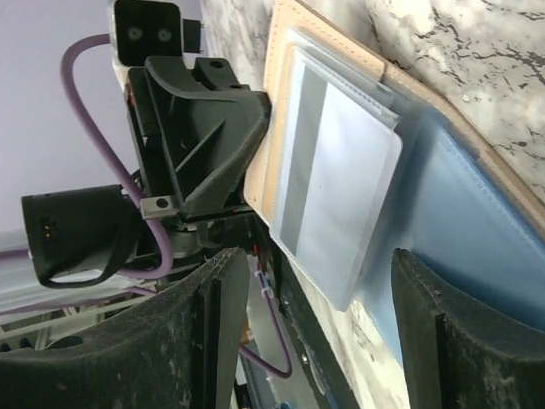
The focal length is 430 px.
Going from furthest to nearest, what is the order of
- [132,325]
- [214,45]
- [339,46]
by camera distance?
[214,45] > [339,46] > [132,325]

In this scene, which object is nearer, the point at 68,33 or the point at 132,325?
the point at 132,325

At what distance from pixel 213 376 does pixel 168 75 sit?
19.1 cm

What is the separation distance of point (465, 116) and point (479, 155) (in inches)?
0.45

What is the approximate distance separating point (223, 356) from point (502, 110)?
0.309 ft

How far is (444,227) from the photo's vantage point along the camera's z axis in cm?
12.1

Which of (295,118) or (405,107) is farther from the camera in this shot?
(295,118)

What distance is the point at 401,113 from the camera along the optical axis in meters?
0.13

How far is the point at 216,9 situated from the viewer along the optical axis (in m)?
0.49

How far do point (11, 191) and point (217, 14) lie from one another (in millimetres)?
465

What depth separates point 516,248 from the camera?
9.7cm

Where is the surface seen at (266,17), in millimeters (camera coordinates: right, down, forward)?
(-3, -124, 288)

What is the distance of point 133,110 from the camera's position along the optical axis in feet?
0.89

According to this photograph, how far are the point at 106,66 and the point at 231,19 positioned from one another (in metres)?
0.33

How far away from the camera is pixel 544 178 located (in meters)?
0.09

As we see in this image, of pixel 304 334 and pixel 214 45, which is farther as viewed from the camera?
pixel 214 45

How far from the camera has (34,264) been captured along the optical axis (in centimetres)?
29.5

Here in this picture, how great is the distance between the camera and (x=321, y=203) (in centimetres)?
16.5

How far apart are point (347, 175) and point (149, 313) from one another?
0.08m

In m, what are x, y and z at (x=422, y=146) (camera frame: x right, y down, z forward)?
(0.044, -0.017, 0.123)

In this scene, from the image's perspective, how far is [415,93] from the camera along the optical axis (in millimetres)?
124

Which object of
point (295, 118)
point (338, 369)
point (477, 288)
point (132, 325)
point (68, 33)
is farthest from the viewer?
point (68, 33)

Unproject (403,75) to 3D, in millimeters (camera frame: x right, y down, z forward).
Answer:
(40, -39, 127)
